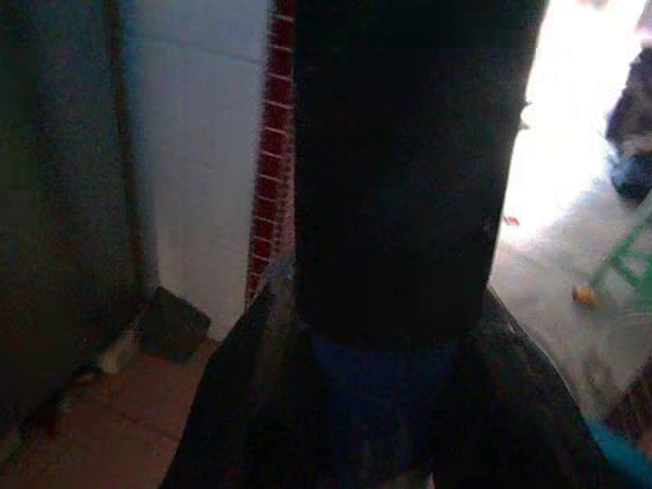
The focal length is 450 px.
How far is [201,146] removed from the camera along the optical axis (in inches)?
35.44

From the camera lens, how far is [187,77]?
0.839 m

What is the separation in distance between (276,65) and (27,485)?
0.879 metres

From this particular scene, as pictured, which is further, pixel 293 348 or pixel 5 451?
pixel 5 451

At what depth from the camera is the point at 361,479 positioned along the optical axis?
7.1cm

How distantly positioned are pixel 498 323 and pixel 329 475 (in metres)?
0.036

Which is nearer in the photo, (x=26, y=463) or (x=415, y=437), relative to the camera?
(x=415, y=437)

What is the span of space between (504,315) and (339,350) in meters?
0.027

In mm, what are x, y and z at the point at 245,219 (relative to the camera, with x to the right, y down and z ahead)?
(-168, -52, 949)

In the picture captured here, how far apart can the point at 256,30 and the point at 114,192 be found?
16.61 inches

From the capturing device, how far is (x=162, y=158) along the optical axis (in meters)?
0.944

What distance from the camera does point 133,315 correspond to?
106.6cm

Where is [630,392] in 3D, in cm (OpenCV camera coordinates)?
(70.3, 34.2, 105.0)

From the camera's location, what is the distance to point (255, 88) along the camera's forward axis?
2.644ft

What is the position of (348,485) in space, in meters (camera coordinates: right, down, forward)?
(0.004, 0.038, 0.072)

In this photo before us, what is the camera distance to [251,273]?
100.9cm

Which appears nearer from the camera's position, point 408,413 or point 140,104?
point 408,413

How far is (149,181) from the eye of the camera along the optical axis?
977 mm

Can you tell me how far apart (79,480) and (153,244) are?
0.495 meters

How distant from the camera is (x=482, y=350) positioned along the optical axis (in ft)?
0.210

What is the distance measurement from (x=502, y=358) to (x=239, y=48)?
820mm
